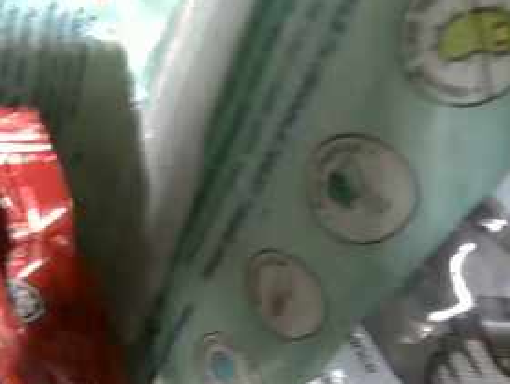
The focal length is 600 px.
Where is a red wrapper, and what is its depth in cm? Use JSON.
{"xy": [39, 337], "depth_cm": 9.0}
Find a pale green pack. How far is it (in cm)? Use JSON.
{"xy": [430, 43], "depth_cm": 5.6}
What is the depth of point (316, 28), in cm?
6.1
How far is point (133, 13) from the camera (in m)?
0.070
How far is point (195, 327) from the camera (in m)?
0.092
